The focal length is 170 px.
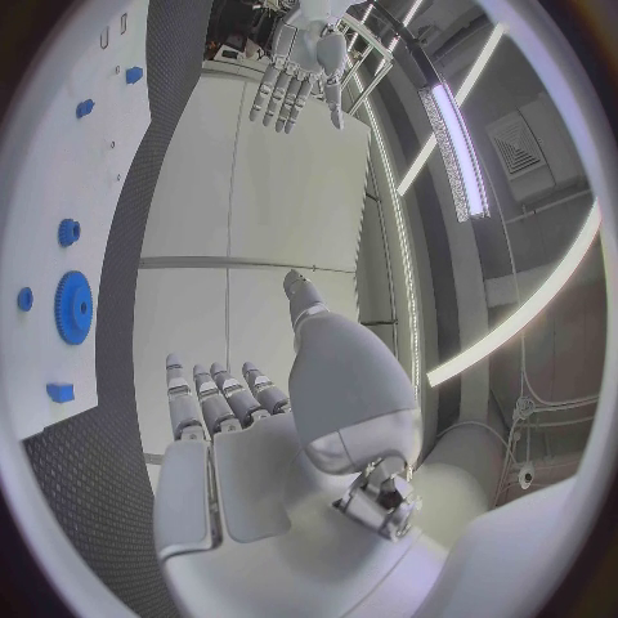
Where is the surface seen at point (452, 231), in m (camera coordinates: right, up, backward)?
(1.752, 0.735, -1.508)

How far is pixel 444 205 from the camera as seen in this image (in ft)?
5.142

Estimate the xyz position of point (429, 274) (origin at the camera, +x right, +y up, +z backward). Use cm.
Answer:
(147.9, 32.4, -170.2)

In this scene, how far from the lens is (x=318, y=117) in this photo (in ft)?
3.048

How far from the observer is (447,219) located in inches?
61.25

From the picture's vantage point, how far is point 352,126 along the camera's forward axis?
1047mm

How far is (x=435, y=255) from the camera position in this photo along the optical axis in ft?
5.498

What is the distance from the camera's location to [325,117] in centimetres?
94.9

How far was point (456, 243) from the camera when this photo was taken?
4.842 ft

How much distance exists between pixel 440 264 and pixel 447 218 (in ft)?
1.577

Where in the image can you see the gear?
(72, 308)

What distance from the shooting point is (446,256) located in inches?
62.55
